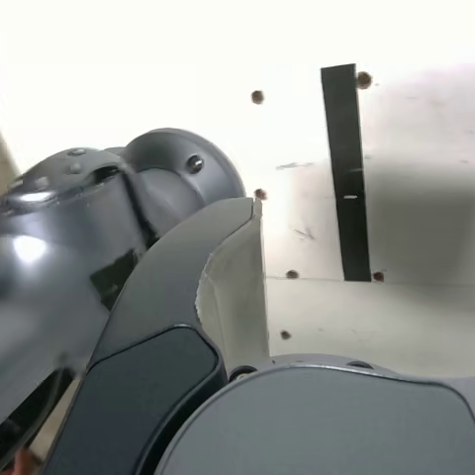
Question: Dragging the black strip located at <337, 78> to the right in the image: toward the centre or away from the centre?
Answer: Away from the centre

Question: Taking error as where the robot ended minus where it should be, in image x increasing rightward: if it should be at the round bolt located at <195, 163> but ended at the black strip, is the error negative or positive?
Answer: Positive

